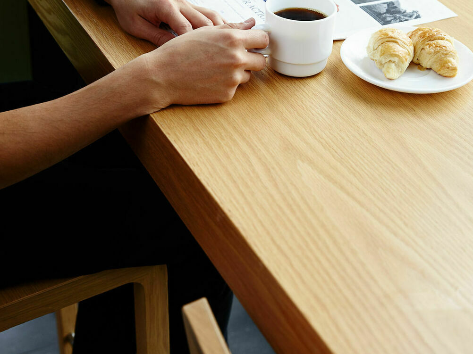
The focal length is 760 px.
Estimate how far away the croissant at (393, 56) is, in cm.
91.0
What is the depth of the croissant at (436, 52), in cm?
92.6
